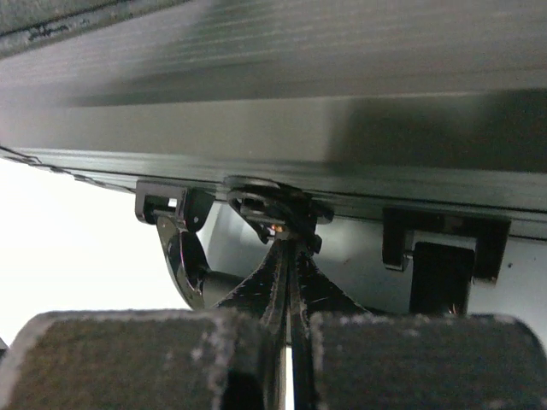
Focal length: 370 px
The point at (263, 137) has a depth from the camera of 0.089m.
In this image, the depth of the point at (541, 338) is roughly 0.126m.
Looking through the camera, the point at (177, 102) is about 0.100m away.
From where the picture was taken, the point at (478, 43) is about 0.065m away.
The z-distance from the camera to the point at (348, 58) is 0.077m.
A straight line from the point at (281, 191) to the point at (478, 43) would be 0.072m long.
